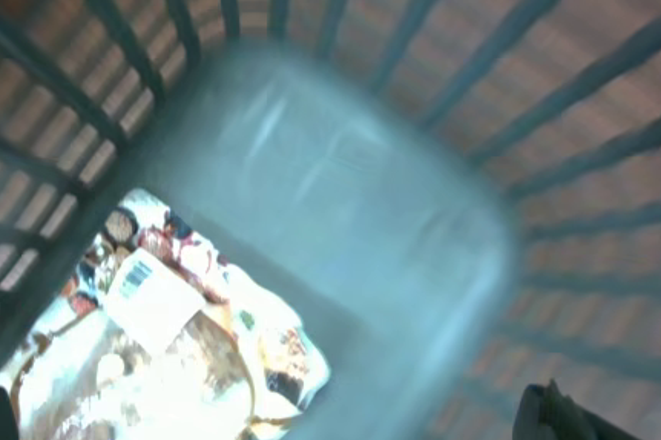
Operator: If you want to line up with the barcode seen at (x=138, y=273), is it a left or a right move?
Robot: left
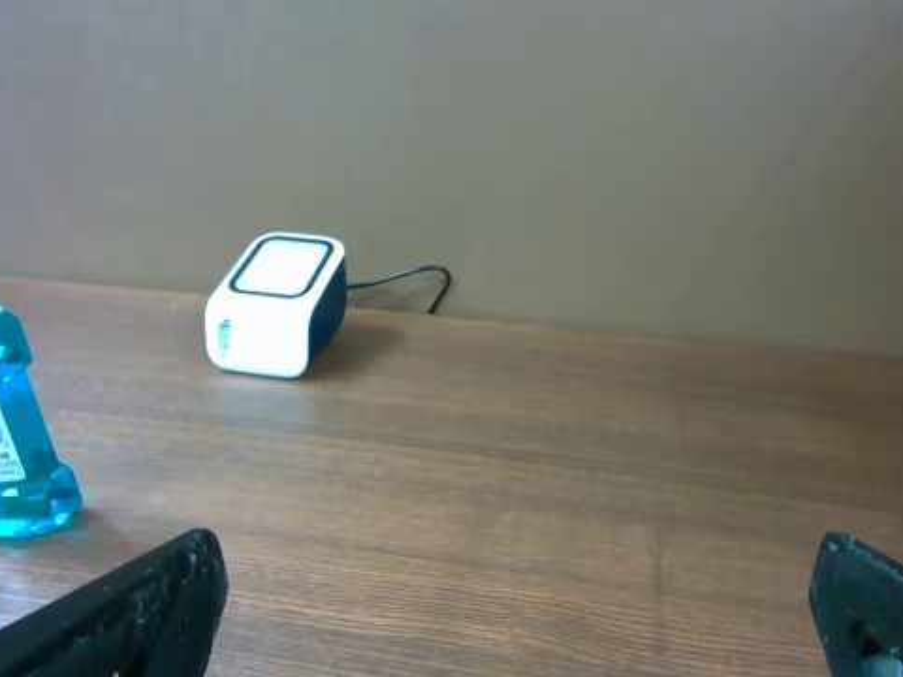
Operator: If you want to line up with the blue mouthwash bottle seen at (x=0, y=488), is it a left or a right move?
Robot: left
